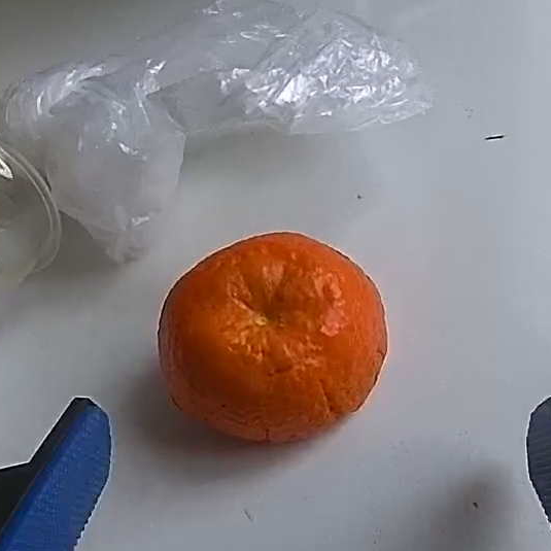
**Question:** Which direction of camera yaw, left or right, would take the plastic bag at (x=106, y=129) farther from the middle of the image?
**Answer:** right

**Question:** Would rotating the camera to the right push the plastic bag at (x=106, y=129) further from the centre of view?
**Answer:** yes

